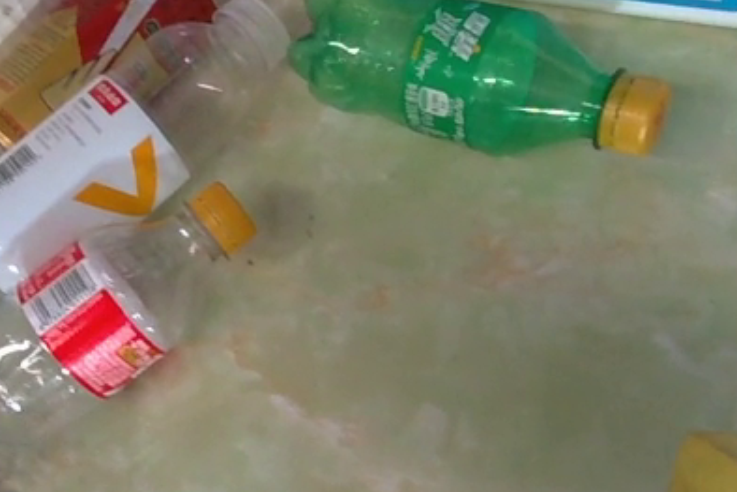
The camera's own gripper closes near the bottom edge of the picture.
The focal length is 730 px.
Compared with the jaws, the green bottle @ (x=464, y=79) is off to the right.
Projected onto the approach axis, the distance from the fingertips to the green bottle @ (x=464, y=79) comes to 0.210 m.
